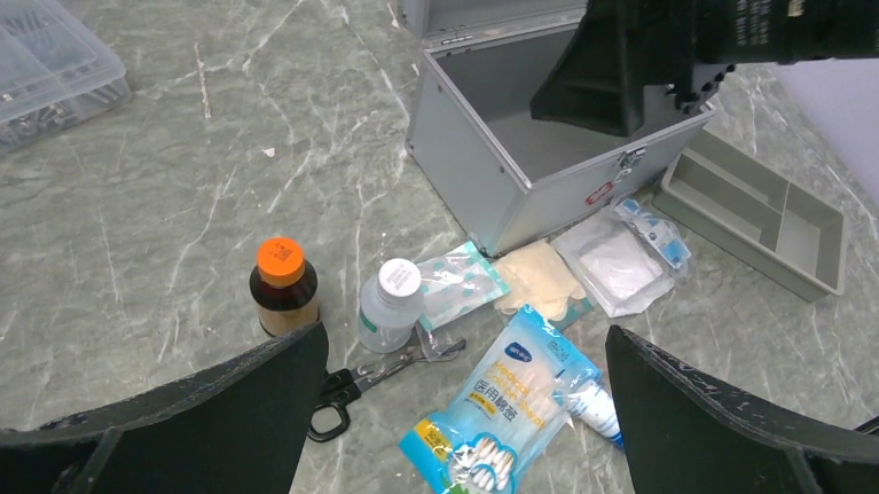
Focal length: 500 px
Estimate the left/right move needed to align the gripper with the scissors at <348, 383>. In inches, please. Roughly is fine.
Roughly 4 in to the left.
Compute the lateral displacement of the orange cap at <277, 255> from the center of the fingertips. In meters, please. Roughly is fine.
0.13 m to the left.
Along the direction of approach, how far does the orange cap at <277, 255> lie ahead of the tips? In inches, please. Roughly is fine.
5 in in the pointing direction.
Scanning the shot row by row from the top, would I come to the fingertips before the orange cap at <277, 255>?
No.
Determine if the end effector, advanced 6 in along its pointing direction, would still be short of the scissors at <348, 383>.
no
